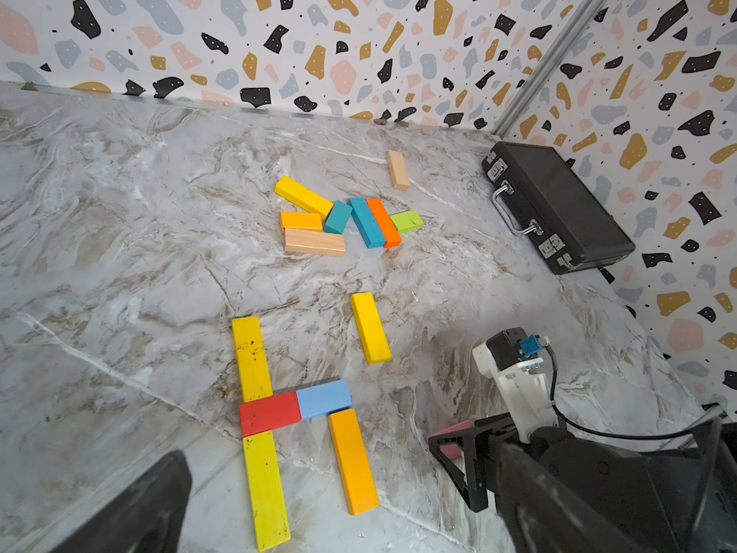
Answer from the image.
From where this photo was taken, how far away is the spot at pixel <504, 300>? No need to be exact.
55 cm
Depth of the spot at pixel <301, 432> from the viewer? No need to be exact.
32 cm
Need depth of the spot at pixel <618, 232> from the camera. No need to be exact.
70 cm
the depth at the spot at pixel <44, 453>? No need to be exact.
24 cm
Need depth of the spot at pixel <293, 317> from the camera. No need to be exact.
39 cm
